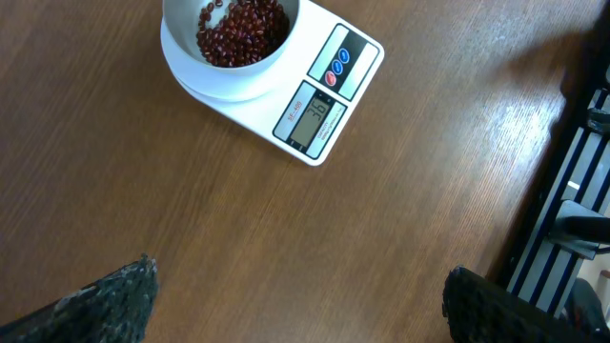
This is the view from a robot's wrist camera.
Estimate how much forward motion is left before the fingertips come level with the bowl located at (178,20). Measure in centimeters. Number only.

25.0

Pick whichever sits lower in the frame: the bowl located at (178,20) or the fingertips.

the fingertips

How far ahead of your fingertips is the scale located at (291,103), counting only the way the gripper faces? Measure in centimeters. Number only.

25.3

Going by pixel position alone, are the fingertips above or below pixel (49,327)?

above

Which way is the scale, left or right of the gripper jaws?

left

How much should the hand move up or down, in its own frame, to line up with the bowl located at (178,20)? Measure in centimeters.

7.3 up

